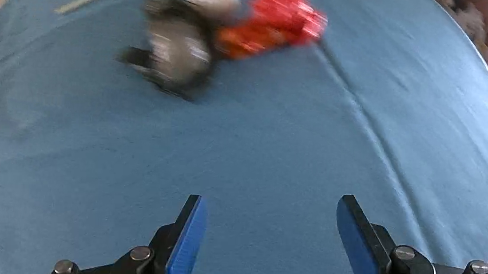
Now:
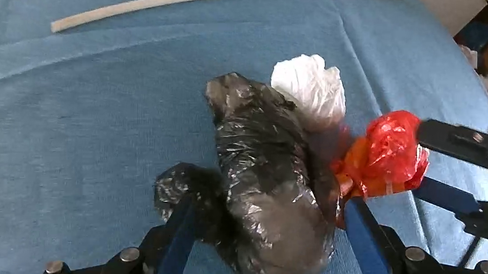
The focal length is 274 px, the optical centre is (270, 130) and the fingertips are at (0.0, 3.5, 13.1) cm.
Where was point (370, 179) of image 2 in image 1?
[254, 31]
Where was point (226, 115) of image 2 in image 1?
[153, 15]
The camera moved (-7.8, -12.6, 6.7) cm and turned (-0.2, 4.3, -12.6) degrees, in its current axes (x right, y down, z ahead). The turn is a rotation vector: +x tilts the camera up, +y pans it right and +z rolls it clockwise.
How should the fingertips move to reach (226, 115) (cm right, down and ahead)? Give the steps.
Same point in image 1: (153, 15)
Lens distortion: too large to triangulate
Depth ≈ 14.0 cm
Right of the camera = (x - centre x) * depth / focal length = (226 - 270) * 14.0 / 274 = -2.2 cm
Down from the camera = (y - centre y) * depth / focal length = (115 - 130) * 14.0 / 274 = -0.8 cm
From the fingertips = (right, down, depth) - fingertips = (-2.2, -0.8, 14.0) - (0.0, 3.5, 13.1) = (-2.2, -4.3, 0.9) cm
Would closing now pinch that exact spot? no
